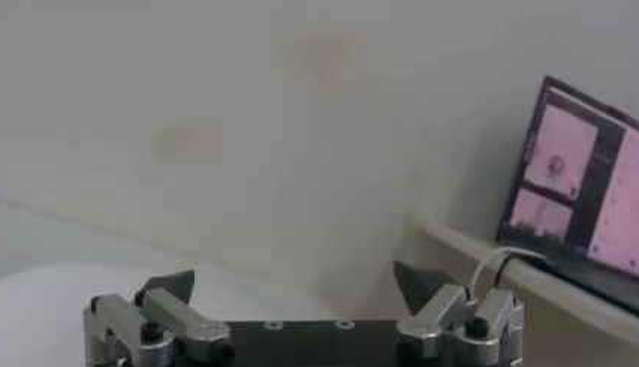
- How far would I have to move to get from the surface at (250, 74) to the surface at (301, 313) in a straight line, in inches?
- Approximately 12.8 in
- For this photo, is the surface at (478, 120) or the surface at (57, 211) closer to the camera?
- The surface at (57, 211)
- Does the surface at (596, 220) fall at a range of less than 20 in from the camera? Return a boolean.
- False
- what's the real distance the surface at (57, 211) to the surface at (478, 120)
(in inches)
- Approximately 24.8 in
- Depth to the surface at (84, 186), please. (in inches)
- Approximately 24.3 in
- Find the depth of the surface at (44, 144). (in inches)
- Approximately 23.3 in
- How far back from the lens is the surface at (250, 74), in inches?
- Approximately 26.1 in
